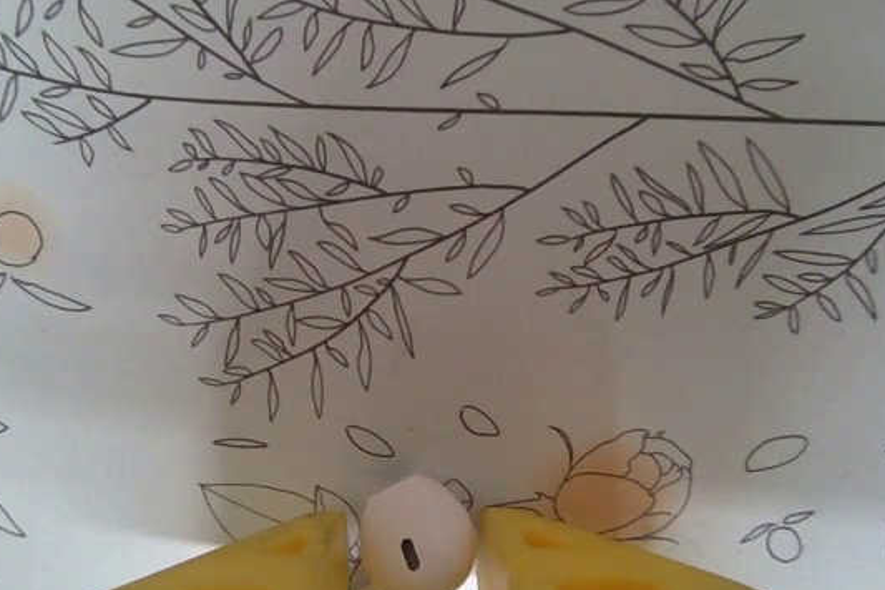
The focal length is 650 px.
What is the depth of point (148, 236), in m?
0.09
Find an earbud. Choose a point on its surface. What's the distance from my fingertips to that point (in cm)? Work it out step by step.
Where the fingertips would meet: at (413, 539), depth ≈ 9.3 cm
Earbud: at (415, 534), depth ≈ 8.6 cm
Ahead = object depth − fingertip depth = 8.6 − 9.3 = -0.7 cm
Right of the fingertips ≈ 0.0 cm
Down from the fingertips ≈ -0.4 cm
Total distance = √(ahead² + right² + down²) = √((-0.7)² + 0.0² + (-0.4)²) = 0.8 cm
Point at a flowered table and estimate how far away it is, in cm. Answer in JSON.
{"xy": [367, 143], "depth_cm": 8.2}
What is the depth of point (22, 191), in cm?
8.9
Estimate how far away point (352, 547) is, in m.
0.10
